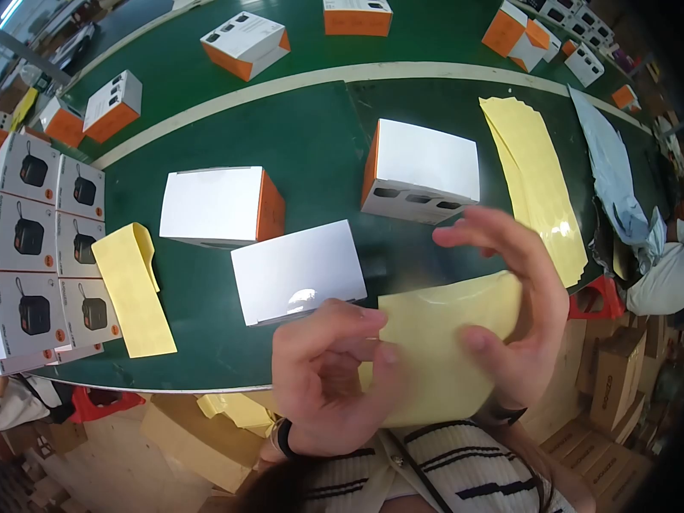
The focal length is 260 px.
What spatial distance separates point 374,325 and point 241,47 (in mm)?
404

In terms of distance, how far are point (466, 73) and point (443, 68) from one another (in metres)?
0.045

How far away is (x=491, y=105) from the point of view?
0.335 metres

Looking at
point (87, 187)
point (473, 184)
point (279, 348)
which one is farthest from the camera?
point (87, 187)

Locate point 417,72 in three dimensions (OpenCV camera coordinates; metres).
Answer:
(0.133, -0.294, 0.337)

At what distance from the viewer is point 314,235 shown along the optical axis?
196mm

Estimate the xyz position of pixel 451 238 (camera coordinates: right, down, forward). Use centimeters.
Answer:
(6.7, -1.1, 15.0)

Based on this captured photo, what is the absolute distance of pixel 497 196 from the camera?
0.335 m

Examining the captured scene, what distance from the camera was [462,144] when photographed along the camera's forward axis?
21.0cm

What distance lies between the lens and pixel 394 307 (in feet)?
0.383

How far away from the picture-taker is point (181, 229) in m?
0.194

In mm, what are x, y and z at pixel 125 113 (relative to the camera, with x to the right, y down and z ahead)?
(-364, -258, 288)

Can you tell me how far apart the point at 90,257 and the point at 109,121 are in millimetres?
252

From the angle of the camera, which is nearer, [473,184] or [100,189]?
[473,184]

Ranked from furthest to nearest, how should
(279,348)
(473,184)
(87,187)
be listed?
1. (87,187)
2. (473,184)
3. (279,348)

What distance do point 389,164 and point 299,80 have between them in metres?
0.248

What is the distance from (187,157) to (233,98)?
11.4 centimetres

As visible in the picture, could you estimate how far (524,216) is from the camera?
0.328m

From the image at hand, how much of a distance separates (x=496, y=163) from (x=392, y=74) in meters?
0.209

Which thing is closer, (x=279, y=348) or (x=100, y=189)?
(x=279, y=348)

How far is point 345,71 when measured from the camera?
33.1cm

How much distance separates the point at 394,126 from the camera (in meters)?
0.206
